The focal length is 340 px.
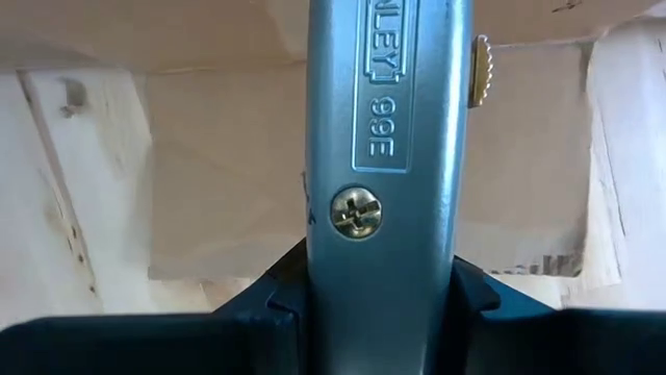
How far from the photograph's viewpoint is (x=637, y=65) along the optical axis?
200 millimetres

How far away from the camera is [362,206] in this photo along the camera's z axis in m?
0.06

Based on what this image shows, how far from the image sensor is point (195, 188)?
0.750ft

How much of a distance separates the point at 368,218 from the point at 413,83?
26 millimetres

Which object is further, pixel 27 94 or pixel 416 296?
pixel 27 94

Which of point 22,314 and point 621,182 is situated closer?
point 621,182

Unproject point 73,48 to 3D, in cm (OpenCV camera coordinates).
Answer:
(-18.4, -9.9, 23.6)

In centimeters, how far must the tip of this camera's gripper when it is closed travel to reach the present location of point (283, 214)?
12.7

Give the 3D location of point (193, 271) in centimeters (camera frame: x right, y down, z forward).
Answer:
(-10.4, 6.2, 24.9)

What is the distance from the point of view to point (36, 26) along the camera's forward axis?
233 mm

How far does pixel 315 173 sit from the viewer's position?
0.07 metres

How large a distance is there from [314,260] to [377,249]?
1.3 cm

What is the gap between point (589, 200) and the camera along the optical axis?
21.2 centimetres

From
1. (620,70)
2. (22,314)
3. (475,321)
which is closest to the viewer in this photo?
(475,321)

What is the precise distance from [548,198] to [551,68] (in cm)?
7.9

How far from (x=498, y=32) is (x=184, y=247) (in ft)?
0.82

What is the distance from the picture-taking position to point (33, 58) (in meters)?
0.24

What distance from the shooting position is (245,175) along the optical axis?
0.732ft

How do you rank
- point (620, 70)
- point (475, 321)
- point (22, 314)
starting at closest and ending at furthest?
point (475, 321), point (620, 70), point (22, 314)

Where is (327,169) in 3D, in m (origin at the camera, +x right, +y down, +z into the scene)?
(-0.001, -0.004, 0.065)

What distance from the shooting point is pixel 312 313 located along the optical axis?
69 mm

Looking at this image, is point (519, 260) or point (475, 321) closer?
point (475, 321)

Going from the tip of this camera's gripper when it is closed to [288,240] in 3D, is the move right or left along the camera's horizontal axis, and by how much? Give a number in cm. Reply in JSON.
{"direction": "left", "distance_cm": 4.1}

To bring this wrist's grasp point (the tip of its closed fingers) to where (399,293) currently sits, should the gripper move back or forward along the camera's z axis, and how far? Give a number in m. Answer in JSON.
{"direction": "back", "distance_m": 0.044}

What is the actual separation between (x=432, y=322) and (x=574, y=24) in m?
0.21

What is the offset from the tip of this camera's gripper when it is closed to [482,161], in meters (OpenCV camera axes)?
(0.083, -0.035, 0.101)
